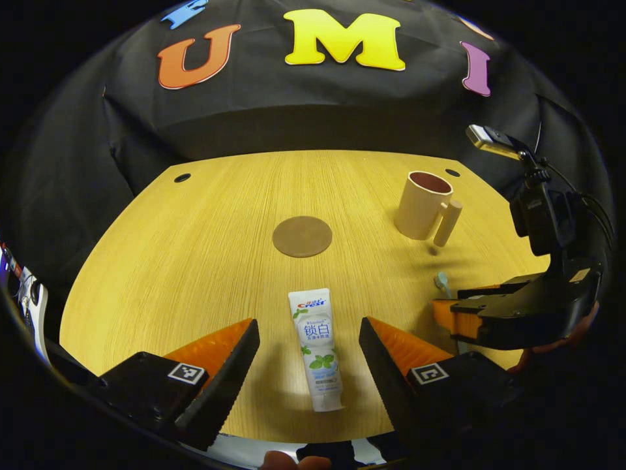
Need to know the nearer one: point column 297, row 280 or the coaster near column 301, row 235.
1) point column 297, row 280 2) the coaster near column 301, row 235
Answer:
1
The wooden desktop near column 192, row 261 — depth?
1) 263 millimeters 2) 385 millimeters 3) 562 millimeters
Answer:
1
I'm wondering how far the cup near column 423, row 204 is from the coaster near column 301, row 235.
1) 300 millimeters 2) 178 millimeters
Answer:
2
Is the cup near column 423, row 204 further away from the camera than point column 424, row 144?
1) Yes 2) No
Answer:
2
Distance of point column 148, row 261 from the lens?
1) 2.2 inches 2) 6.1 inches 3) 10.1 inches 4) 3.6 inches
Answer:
3
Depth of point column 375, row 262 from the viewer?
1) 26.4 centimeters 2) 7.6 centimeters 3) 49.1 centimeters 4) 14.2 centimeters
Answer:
1
